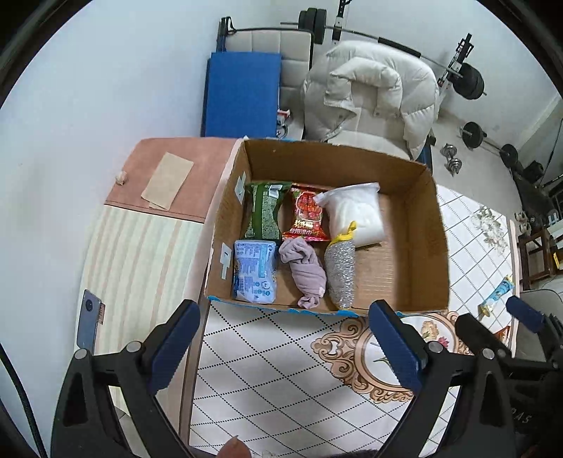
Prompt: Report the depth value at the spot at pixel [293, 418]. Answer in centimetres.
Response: The depth is 26.8 centimetres.

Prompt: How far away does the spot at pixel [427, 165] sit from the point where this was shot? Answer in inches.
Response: That's 45.3 inches.

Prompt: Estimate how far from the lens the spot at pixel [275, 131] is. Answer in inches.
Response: It's about 29.3 inches away.

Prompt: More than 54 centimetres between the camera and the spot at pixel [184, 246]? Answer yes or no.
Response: No

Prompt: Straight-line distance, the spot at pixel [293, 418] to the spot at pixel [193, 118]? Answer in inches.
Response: Approximately 36.6 inches.

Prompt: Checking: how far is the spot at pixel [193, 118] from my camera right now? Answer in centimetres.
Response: The spot at pixel [193, 118] sits about 67.3 centimetres away.

